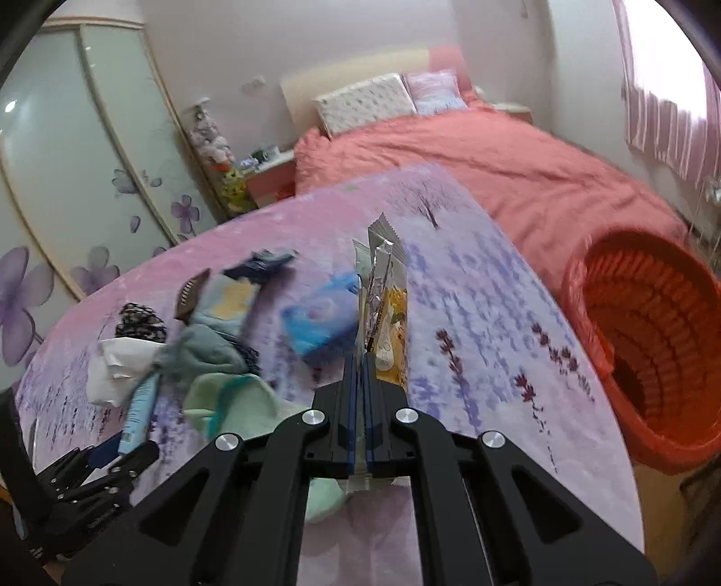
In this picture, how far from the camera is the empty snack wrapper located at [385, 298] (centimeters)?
14.9

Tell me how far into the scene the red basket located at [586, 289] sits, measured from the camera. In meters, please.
0.181

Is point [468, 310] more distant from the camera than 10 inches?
No.

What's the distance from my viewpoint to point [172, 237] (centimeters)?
142.0

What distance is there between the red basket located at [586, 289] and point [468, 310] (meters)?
0.118

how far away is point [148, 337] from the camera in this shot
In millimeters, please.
232

